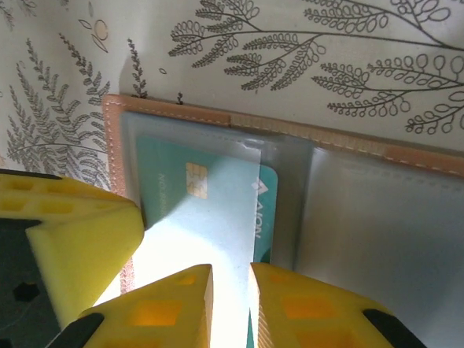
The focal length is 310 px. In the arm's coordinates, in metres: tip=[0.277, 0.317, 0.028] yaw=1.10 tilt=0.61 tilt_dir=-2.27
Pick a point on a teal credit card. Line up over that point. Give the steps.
Teal credit card: pixel (171, 186)
Spot straight below the gripper: (244, 265)
Gap right in the picture ≈ -0.028 m
Gap up in the picture ≈ 0.023 m
Picture right, in the arm's axes = (cos(yaw), sin(yaw)) = (cos(1.10), sin(1.10)) = (0.454, 0.891)
Picture up, in the arm's axes = (-sin(yaw), cos(yaw)) = (-0.891, 0.454)
Move = gap right × picture right + gap up × picture up = -0.028 × (0.454, 0.891) + 0.023 × (-0.891, 0.454) = (-0.033, -0.015) m
Target = tip + move = (0.277, 0.317) + (-0.033, -0.015) = (0.244, 0.302) m
Distance to move = √((-0.033)² + (-0.015)²) = 0.036 m
Lined up to begin with (within 0.02 m)? 0.036 ≥ 0.02, so no
